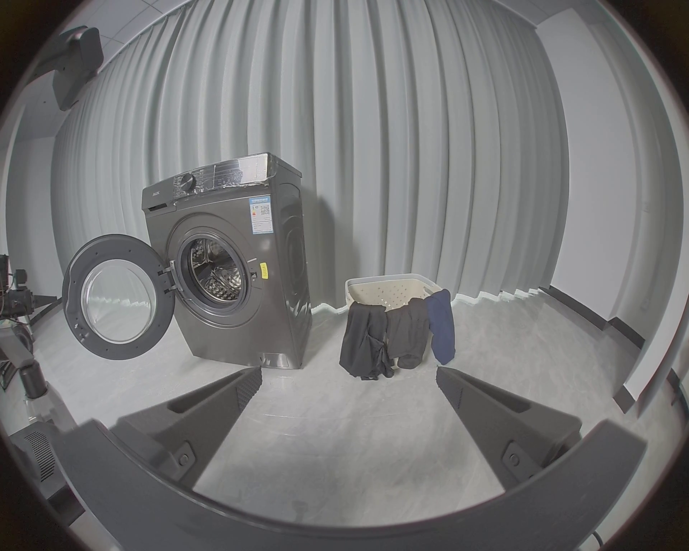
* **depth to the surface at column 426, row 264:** 46 in.
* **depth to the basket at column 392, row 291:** 35 in.
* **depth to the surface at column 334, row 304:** 49 in.
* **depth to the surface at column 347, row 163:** 38 in.
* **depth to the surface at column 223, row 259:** 35 in.
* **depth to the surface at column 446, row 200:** 42 in.
